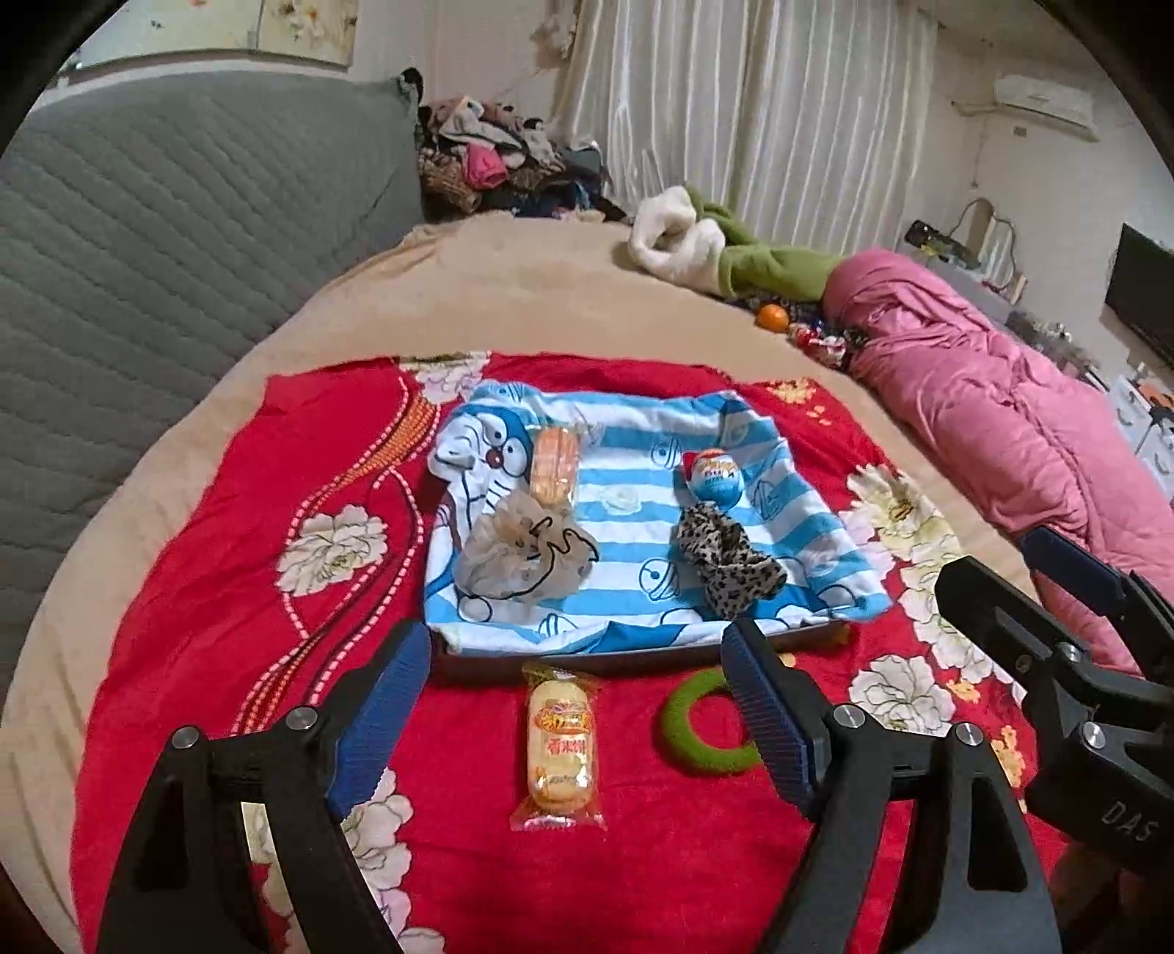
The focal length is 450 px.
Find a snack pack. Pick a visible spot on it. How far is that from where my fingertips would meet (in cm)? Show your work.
Where the fingertips would meet: pixel (579, 621), depth ≈ 13.1 cm
Snack pack: pixel (555, 464), depth ≈ 37.0 cm
Forward = object depth − fingertip depth = 37.0 − 13.1 = 23.9 cm
Right of the fingertips ≈ -2.0 cm
Down from the fingertips ≈ -6.6 cm
Straight-line distance = √(forward² + right² + down²) = √(23.9² + (-2.0)² + (-6.6)²) = 24.9 cm
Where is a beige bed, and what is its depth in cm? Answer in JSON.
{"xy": [514, 294], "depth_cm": 75.0}
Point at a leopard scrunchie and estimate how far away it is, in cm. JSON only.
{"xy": [727, 562], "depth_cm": 32.7}
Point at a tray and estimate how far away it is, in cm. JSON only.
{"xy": [632, 643], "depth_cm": 27.0}
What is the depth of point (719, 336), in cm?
72.7
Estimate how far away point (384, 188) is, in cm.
99.6
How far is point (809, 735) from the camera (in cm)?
6.6
